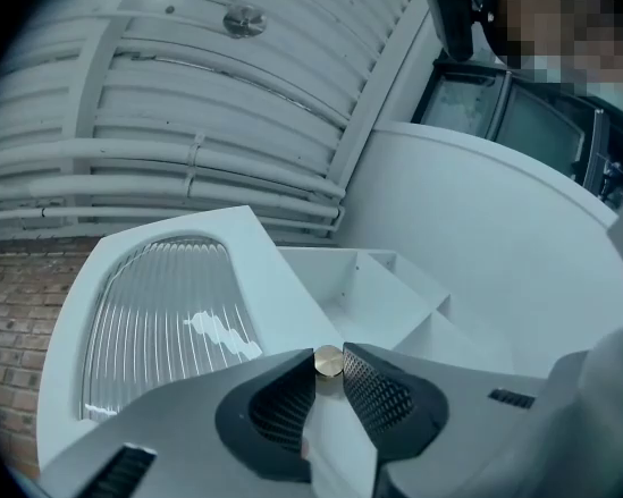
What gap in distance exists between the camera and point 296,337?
0.408 ft

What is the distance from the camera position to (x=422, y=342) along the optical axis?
0.392m

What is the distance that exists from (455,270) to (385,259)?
1.513 feet

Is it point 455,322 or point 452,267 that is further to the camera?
point 452,267

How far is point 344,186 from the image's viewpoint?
56.04 inches

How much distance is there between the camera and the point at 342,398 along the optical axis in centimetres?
9.3

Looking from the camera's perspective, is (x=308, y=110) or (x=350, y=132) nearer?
(x=308, y=110)

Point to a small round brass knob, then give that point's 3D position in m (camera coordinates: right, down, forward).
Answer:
[328,362], at (0.010, 0.075, 0.099)

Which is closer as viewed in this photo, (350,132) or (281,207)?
(281,207)

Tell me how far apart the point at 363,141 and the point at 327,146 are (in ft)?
1.029

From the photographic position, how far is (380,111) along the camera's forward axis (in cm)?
117.0

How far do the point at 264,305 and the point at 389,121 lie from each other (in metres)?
1.577

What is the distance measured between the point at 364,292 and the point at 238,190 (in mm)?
791

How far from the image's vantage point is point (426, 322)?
1.286 feet

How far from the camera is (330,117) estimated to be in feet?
4.051

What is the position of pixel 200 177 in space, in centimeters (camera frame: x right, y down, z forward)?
(-58.5, -37.7, 80.2)

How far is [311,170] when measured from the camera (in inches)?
56.51

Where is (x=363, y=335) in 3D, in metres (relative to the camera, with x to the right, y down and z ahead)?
(0.186, 0.315, 0.559)
